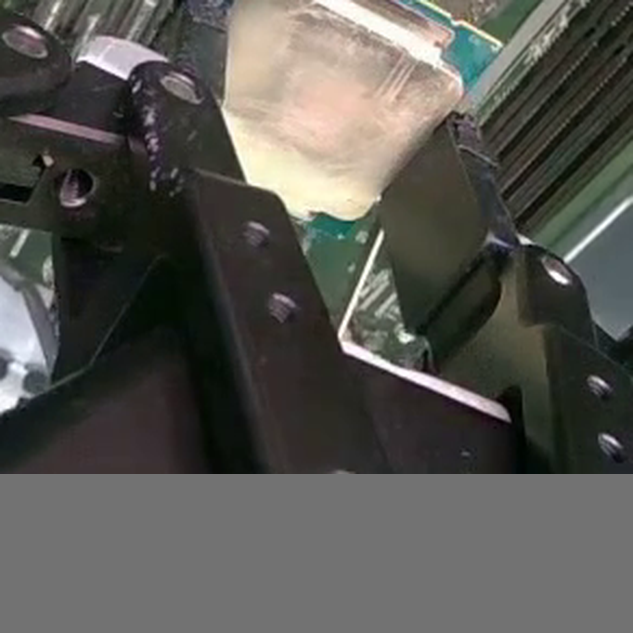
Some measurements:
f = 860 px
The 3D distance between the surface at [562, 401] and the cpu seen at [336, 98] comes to 3 inches.
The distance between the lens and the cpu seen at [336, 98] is 6 inches.
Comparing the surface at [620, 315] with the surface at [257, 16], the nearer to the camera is the surface at [257, 16].
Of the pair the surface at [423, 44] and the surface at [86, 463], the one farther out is the surface at [423, 44].
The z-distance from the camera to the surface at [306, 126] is 6 inches.
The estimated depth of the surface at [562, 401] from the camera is 4 inches.
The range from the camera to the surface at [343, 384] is 3 inches.
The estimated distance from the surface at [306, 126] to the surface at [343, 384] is 3 inches.
